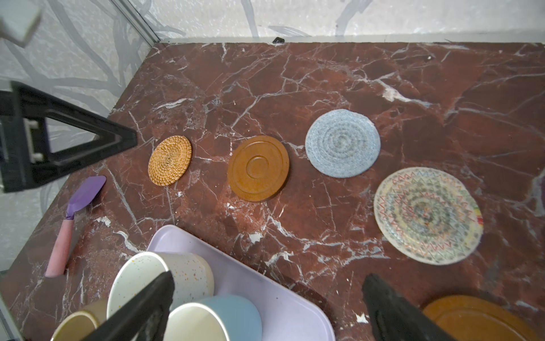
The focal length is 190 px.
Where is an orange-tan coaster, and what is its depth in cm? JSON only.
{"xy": [171, 157], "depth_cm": 39.9}
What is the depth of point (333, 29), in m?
0.396
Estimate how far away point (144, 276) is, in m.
0.254
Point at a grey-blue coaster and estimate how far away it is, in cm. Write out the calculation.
Position in the image: (343, 139)
Edges: (307, 133), (378, 155)
Apparent size = √((378 − 307)² + (155 − 133)²) = 74 px
Physical size ≈ 10.7 cm
Distance from the camera = focal length × physical size ÷ apparent size = 190 × 10.7 ÷ 74 = 27.5 cm
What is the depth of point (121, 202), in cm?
40.7
